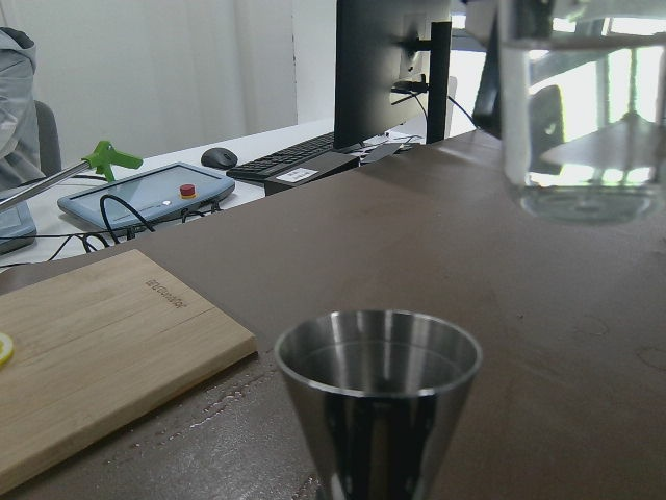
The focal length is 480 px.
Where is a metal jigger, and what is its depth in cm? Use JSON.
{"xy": [378, 379], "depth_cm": 13.3}
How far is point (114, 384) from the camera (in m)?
0.369
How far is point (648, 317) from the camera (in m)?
0.462
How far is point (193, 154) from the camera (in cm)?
134.1
